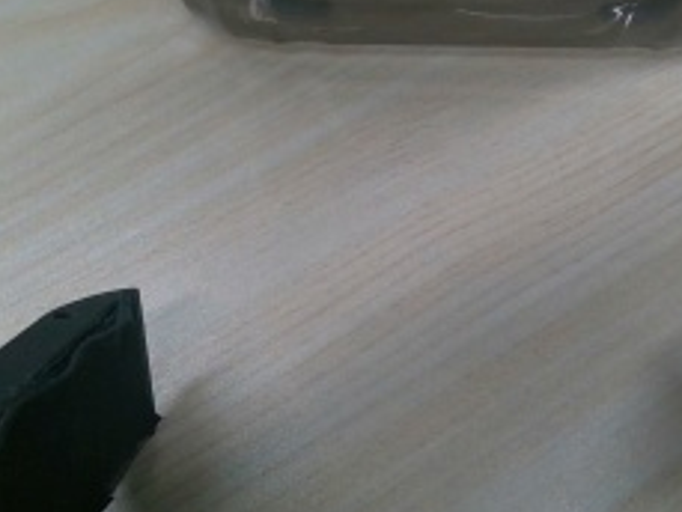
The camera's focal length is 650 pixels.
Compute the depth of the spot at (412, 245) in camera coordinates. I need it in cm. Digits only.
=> 11.6
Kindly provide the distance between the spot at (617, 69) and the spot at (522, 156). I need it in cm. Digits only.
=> 3.1
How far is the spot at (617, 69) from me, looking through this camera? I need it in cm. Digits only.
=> 13.1
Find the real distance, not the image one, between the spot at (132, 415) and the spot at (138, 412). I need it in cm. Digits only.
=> 0.2
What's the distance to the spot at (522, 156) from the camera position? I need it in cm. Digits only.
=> 12.3
